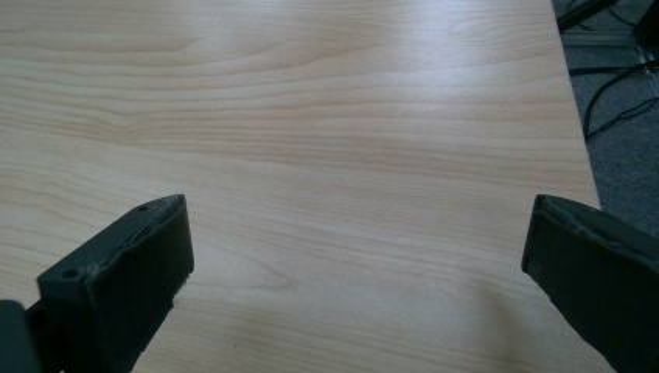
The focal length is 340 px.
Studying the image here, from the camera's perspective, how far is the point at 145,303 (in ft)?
0.227

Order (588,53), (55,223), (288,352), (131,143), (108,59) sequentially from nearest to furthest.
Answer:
(288,352)
(55,223)
(131,143)
(108,59)
(588,53)

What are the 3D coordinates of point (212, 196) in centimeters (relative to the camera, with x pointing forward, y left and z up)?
(13.9, 4.8, -0.4)

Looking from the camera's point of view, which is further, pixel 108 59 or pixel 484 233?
pixel 108 59

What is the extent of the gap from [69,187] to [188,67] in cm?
8.6

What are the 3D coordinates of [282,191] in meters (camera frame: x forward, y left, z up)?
(0.137, 0.019, -0.002)

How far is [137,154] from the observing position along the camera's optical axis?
15.5 cm

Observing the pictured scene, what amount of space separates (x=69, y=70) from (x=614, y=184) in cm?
122.5

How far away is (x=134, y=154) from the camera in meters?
0.156

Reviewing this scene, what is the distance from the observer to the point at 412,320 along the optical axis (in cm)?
10.6

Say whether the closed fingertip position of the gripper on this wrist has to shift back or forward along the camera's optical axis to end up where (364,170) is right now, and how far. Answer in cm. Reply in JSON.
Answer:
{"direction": "forward", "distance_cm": 2.6}

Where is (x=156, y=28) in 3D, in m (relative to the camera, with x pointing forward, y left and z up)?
(0.215, 0.111, 0.101)

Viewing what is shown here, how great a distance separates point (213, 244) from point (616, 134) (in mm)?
1324

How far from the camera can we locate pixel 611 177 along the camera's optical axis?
0.962 m

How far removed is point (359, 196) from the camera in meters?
0.132

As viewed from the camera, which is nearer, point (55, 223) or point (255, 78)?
point (55, 223)

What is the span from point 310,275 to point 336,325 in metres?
0.019

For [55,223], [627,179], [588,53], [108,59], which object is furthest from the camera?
[588,53]

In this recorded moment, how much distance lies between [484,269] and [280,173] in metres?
0.085

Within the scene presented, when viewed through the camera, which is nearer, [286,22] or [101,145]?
[101,145]

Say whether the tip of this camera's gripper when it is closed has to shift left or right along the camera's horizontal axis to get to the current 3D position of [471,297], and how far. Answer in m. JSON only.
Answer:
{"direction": "right", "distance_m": 0.037}

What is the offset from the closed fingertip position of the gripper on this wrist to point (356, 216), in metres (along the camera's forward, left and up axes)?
(0.015, -0.002, -0.005)

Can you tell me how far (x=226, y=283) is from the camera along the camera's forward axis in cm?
11.8

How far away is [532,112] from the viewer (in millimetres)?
147

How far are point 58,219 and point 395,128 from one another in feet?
0.486

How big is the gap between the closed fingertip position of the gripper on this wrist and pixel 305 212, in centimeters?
2.6

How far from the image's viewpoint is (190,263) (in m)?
0.088
